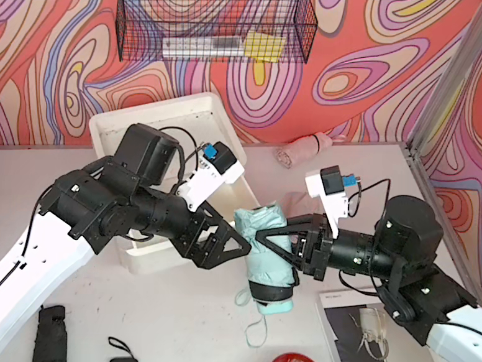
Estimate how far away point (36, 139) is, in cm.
125.1
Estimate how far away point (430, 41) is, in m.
1.04
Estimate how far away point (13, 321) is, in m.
0.44
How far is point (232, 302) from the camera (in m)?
0.95
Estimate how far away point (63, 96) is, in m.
1.15
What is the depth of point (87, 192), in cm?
49.9
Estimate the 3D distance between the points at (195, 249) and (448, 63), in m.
0.88
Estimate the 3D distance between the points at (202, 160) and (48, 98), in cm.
69.8
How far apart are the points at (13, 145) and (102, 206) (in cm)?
88.5
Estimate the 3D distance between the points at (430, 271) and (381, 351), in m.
0.31
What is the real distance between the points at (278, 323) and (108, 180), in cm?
55.9
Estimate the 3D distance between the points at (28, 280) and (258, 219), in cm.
33.0
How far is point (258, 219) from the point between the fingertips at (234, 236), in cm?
4.6
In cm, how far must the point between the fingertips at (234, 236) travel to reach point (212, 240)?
9.8
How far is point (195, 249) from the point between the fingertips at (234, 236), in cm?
10.1
